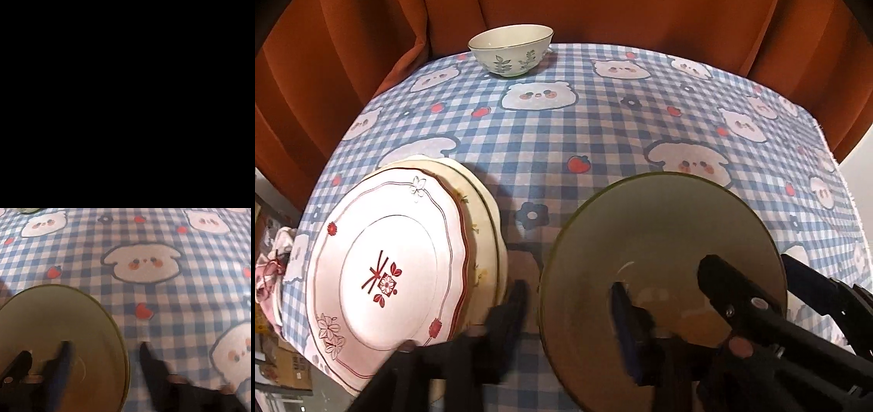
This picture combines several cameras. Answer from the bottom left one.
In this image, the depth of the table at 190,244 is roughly 265 mm.
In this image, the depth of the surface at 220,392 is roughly 72 mm.
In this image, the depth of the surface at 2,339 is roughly 118 mm.
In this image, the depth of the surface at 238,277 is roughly 240 mm.
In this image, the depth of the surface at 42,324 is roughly 126 mm.
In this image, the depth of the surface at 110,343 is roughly 106 mm.
